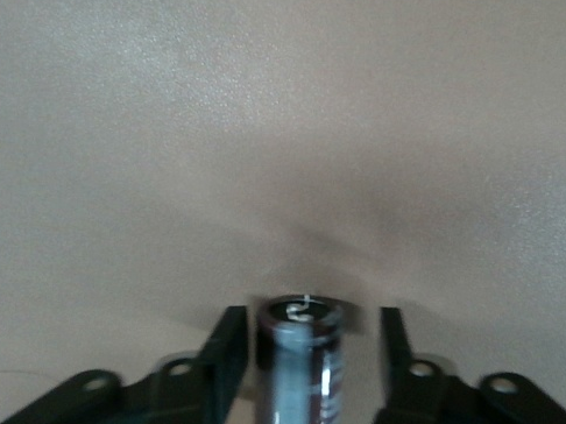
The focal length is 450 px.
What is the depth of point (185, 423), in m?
0.088
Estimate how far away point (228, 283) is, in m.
0.169
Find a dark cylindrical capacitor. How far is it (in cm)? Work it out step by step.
Location: (298, 327)
Opposite edges: (258, 372), (341, 373)
Span in pixels = sqrt((341 - 258)^2 + (373 - 372)^2) = 83 px
Physical span: about 2.7 cm
Distance = focal length * physical span / span in pixels = 450 * 2.7 / 83 = 14.6 cm
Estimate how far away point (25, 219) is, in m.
0.167
